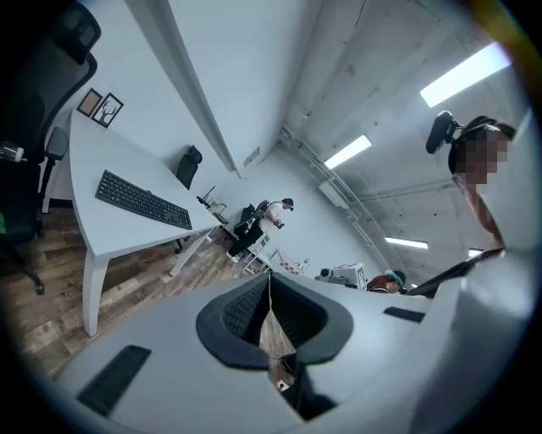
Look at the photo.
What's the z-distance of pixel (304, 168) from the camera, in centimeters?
349.6 centimeters

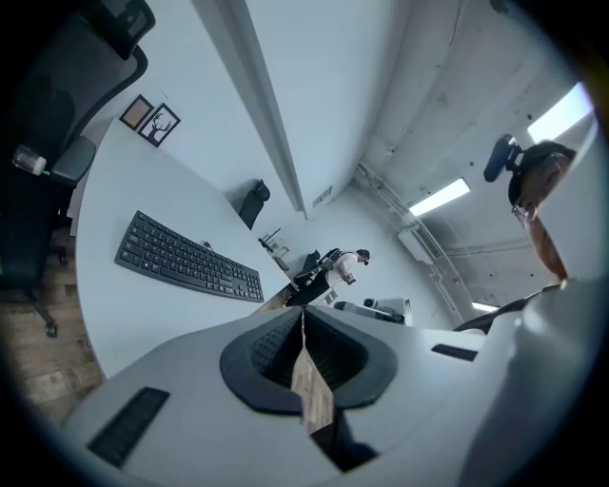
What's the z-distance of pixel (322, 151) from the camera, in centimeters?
148.0 centimeters

